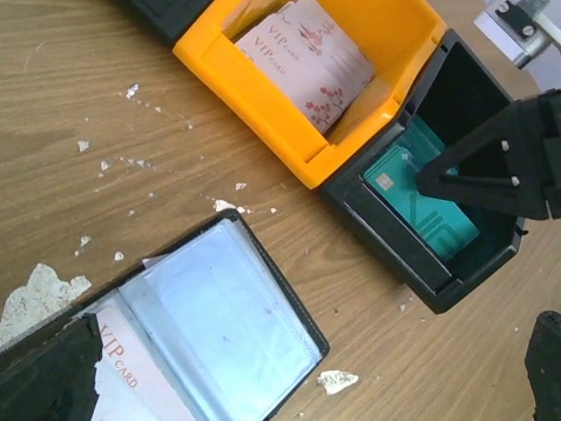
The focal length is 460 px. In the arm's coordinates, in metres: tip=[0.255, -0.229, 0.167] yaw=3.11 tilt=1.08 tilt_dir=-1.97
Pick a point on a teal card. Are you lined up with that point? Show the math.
Teal card: at (439, 221)
Going straight down, the gripper lands at: (126, 396)
Offset right in the image ≈ 0.184 m
Offset up in the image ≈ 0.116 m
Image right, in the arm's axes = (cos(yaw), sin(yaw)) = (cos(3.11), sin(3.11)) = (-1.000, 0.032)
Image up, in the arm's axes = (-sin(yaw), cos(yaw)) = (-0.032, -1.000)
Move = offset right × image right + offset up × image up = 0.184 × (-1.000, 0.032) + 0.116 × (-0.032, -1.000) = (-0.188, -0.110) m
Target = tip + move = (0.255, -0.229) + (-0.188, -0.110) = (0.067, -0.339) m
Length of the move = √((-0.188)² + (-0.110)²) = 0.218 m
Lined up (within 0.02 m)? 0.218 ≥ 0.02, so no
